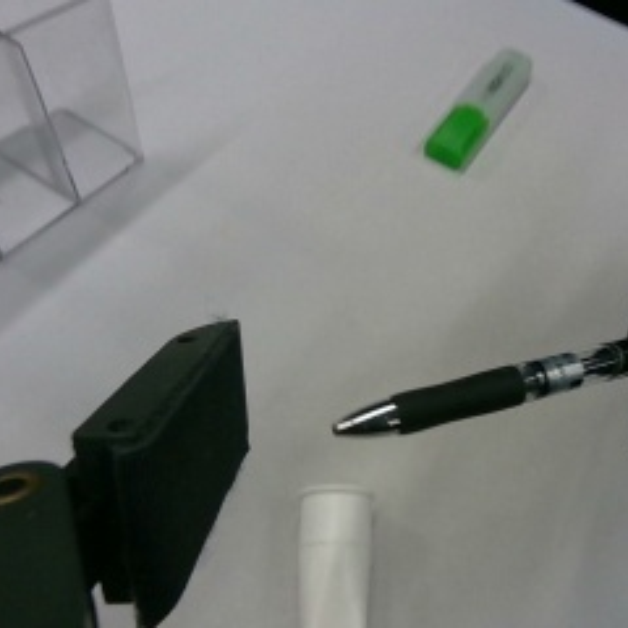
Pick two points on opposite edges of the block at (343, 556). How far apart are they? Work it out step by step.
Actual size: about 2.2 cm
Edge pixels: (299, 556), (370, 556)
Size in the image = 370 - 299 = 71 px
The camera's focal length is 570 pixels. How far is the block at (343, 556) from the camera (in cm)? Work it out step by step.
Depth = focal length * actual size / size in the image = 570 * 2.2 / 71 = 17.7 cm
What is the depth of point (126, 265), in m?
0.247
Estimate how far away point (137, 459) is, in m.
0.063
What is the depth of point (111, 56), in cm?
23.1
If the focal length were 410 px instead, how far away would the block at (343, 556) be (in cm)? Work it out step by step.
Depth = focal length * actual size / size in the image = 410 * 2.2 / 71 = 12.7 cm
